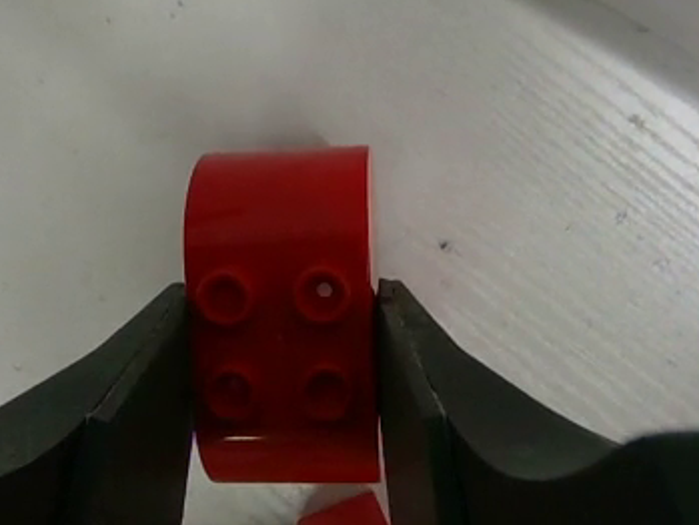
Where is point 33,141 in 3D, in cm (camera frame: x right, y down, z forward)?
(-7.6, -2.9, 18.4)

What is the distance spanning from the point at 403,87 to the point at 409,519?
4.09 inches

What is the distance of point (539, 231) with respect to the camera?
17.4 centimetres

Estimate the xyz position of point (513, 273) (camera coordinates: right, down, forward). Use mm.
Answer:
(36, 2, 176)

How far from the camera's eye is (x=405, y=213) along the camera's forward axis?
0.177m

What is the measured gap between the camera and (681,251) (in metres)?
0.172

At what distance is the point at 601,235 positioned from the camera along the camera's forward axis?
0.568 ft

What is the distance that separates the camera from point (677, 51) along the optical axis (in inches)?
6.53

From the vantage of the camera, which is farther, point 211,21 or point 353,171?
point 211,21

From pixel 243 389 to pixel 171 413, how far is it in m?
0.022

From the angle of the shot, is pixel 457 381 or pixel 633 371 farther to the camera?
pixel 633 371

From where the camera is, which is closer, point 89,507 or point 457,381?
point 89,507

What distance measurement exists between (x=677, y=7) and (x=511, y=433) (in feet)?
0.317

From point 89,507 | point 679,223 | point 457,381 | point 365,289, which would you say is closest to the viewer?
point 89,507

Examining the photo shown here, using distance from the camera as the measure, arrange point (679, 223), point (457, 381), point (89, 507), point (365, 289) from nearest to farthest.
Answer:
1. point (89, 507)
2. point (457, 381)
3. point (365, 289)
4. point (679, 223)

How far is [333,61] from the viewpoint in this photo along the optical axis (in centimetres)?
17.4

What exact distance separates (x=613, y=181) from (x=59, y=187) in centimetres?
12.7

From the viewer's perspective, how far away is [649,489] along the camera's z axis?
1.41 inches

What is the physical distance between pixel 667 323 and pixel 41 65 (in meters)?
0.154

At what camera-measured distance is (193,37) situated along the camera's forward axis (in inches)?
6.95

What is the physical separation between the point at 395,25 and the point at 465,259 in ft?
0.177

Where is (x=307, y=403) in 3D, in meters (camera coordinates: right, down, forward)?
(-0.007, 0.023, 0.135)

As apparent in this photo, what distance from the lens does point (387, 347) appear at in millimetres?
122
